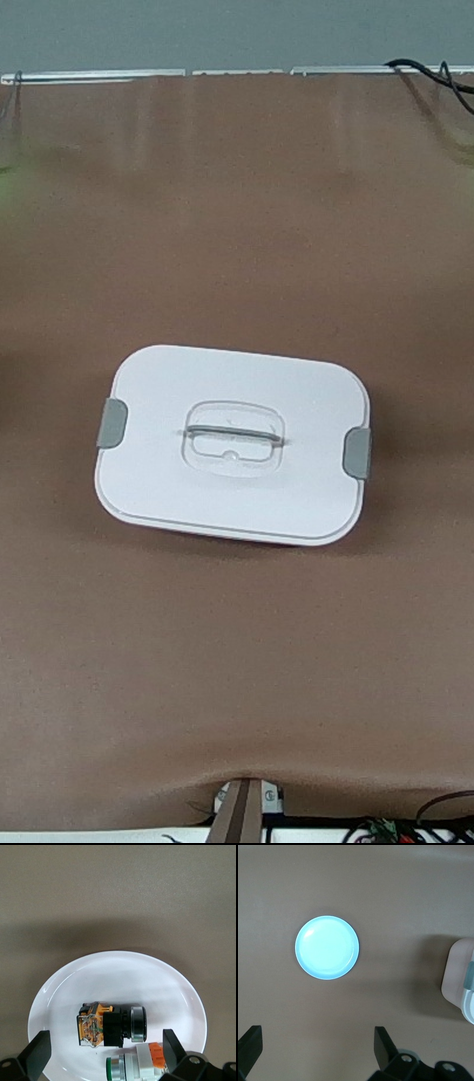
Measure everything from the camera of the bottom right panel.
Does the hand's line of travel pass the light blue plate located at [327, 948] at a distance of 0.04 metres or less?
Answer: no
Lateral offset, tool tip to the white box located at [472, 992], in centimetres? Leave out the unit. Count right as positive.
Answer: 33.9
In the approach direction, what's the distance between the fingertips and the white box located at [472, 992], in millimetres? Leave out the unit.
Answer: 271
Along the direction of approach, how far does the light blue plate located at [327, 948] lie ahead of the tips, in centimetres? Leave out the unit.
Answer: 41.4
